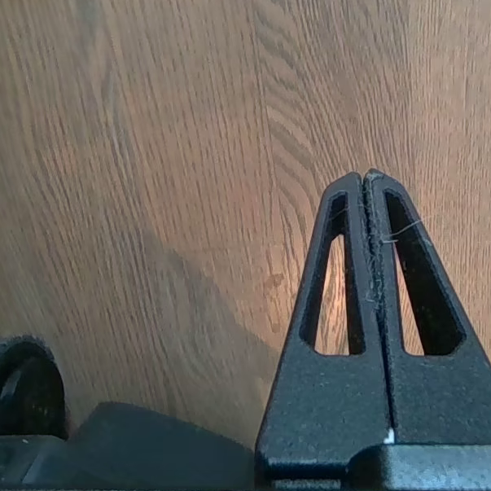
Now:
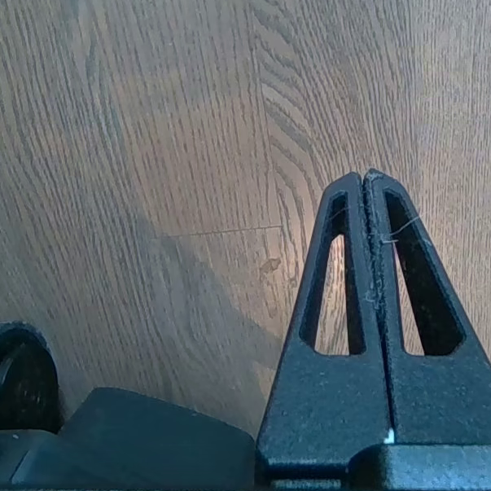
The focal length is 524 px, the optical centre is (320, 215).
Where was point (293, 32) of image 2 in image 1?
[296, 57]
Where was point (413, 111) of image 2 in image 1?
[410, 131]
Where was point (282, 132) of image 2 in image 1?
[285, 151]
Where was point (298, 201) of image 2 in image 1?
[300, 218]
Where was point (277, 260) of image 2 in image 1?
[280, 276]
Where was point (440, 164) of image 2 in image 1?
[437, 182]
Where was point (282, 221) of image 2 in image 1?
[285, 238]
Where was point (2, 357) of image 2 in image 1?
[13, 369]
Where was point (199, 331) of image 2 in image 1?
[204, 346]
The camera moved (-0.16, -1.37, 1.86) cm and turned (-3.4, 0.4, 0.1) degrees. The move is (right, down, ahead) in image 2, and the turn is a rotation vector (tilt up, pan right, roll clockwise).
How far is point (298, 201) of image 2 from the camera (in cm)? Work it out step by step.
In image 1: (300, 218)
Lens distortion: small
Without the rotation = (300, 218) rotated by (3.4, -0.4, -0.1) degrees = (296, 187)
Shift in y = 187 - 201 = -14 px
Pixels from centre = 187 - 215 = -28 px
Depth = (focal length * move down - pixels from centre * move ahead) / shift = (524 * (-1.37) - (-28) * 1.86) / (-14) = (-717.88 - (-52.08)) / (-14) = -665.8 / (-14) = 47.6 cm
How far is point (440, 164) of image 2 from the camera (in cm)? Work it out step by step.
In image 1: (437, 182)
Lens distortion: small
Without the rotation = (437, 182) rotated by (3.4, -0.4, -0.1) degrees = (434, 151)
Shift in y = 151 - 164 = -13 px
Pixels from centre = 151 - 215 = -64 px
Depth = (focal length * move down - pixels from centre * move ahead) / shift = (524 * (-1.37) - (-64) * 1.86) / (-13) = (-717.88 - (-119.04)) / (-13) = -598.84 / (-13) = 46.1 cm
